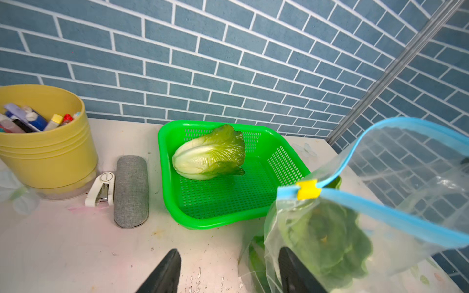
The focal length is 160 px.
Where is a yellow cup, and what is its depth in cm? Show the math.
Pixel: (48, 156)
Edges: (49, 86), (49, 198)
Size in the image = 198 - 86 = 112 px
True size: about 17.5 cm
Depth = focal length * true size / size in the image = 160 * 17.5 / 112 = 25.0 cm
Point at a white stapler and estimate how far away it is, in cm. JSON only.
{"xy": [100, 189], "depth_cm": 31.9}
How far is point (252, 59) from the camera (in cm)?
47.7
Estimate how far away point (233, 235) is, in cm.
36.6
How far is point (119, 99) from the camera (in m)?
0.454
